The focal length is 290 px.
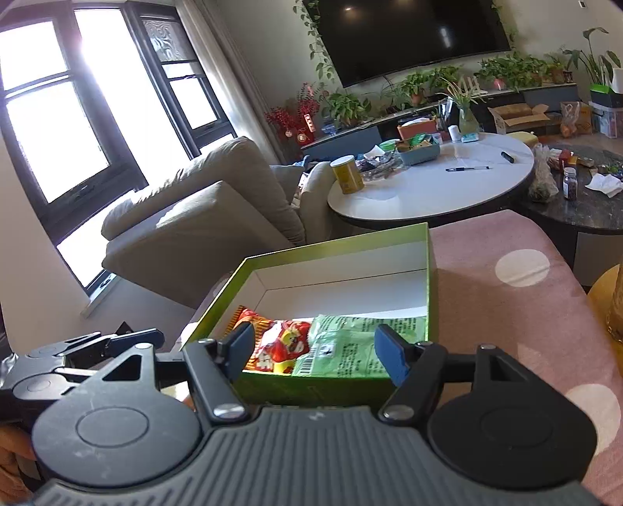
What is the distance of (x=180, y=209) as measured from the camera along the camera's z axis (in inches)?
22.86

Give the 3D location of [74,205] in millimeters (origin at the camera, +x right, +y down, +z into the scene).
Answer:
(-1069, -240, 945)

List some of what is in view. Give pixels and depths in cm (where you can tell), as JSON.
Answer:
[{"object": "dark low table", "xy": [584, 202]}, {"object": "pale green snack bag", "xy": [351, 346], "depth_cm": 24.2}]

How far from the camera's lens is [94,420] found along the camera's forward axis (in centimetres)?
4.2

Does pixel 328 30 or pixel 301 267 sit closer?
pixel 301 267

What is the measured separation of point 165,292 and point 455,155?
3.664 feet

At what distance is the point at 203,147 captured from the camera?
1.916 meters

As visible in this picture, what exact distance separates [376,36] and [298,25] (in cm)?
67.2

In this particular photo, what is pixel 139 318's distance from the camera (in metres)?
1.104

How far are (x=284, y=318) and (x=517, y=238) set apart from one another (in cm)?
33.8

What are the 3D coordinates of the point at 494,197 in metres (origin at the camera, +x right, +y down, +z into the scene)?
(0.439, -0.150, 0.596)

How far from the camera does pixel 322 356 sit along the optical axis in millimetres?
248

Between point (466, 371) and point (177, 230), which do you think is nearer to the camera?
point (466, 371)

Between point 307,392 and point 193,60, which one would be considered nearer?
point 307,392

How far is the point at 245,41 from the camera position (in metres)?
2.006

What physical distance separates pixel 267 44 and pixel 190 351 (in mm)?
2748

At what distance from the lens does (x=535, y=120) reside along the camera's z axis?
1460 millimetres

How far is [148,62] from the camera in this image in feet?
4.640
